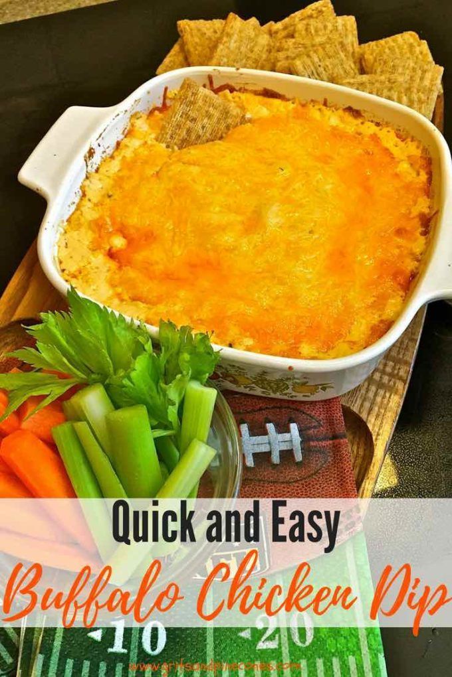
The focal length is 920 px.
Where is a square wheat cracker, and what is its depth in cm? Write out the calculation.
Position in the image: (405, 87)
Endpoints: (341, 81), (440, 89)
Apparent span = sqrt((440 - 341)^2 + (89 - 81)^2) = 99 px
Physical span: about 4.6 cm
Depth = focal length * physical span / apparent span = 920 * 4.6 / 99 = 42.7 cm
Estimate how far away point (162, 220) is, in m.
0.395
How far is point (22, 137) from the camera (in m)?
0.493
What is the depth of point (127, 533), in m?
0.312
